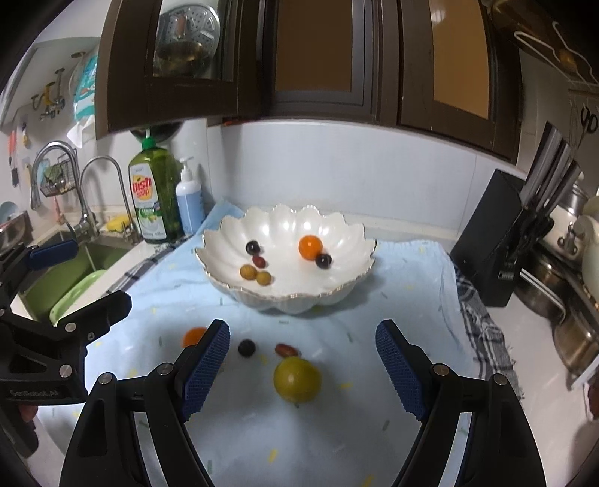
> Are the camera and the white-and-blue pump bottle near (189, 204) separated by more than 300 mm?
Yes
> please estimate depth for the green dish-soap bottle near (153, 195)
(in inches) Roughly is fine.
16 in
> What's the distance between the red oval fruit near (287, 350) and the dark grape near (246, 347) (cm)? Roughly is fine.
5 cm
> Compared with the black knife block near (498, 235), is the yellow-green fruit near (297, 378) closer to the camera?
Yes
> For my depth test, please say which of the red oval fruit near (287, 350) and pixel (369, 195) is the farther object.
Pixel (369, 195)
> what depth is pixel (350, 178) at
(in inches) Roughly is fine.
18 in
